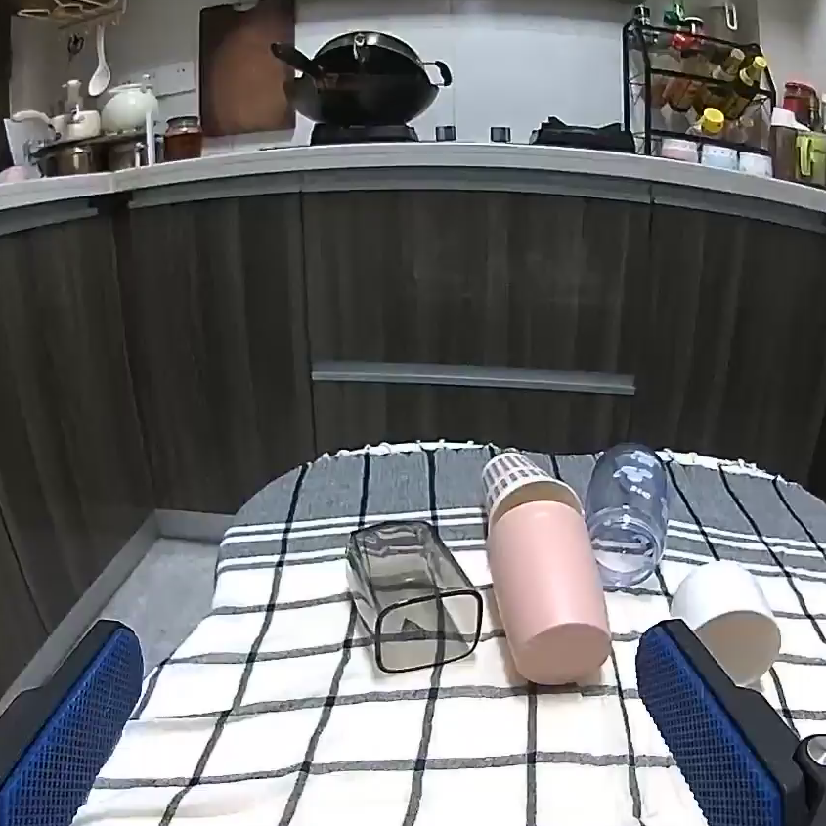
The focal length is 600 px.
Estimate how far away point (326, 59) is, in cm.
97.1
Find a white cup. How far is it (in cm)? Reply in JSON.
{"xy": [718, 600], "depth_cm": 31.1}
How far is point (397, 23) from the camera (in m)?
1.248
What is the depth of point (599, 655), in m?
0.323
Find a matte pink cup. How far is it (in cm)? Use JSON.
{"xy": [550, 604], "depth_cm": 32.9}
